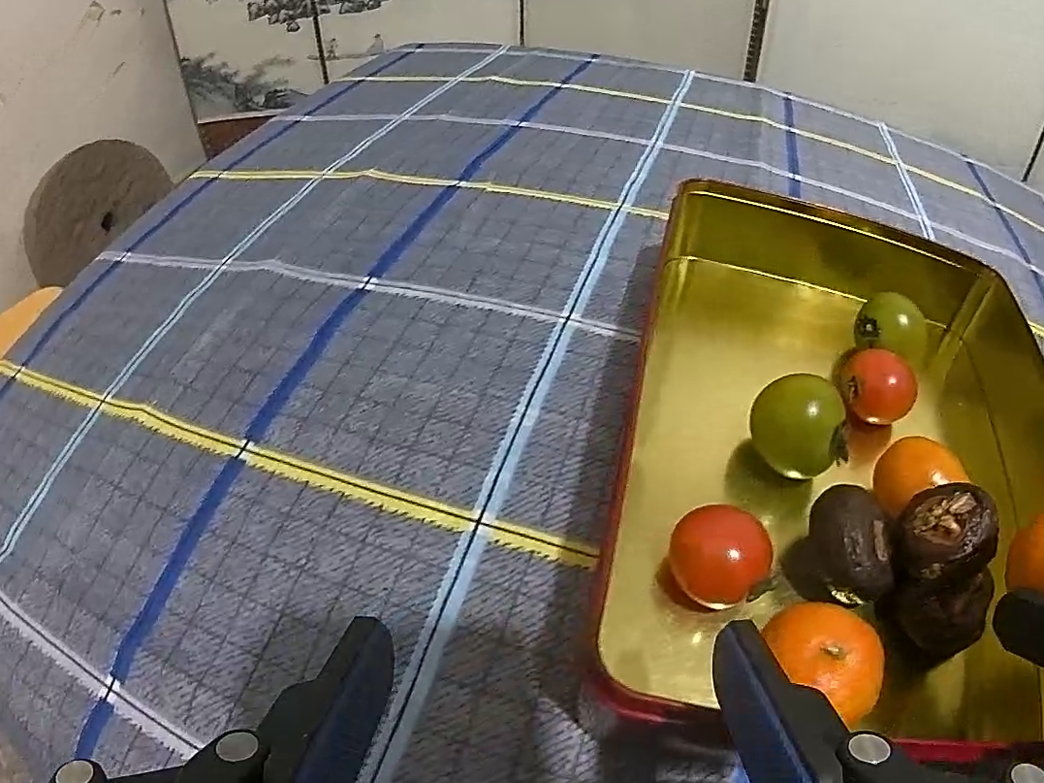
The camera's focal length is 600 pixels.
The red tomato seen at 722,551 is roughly 3 cm across.
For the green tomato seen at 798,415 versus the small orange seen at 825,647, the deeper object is the green tomato.
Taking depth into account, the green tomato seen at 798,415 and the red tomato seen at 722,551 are 6 cm apart.
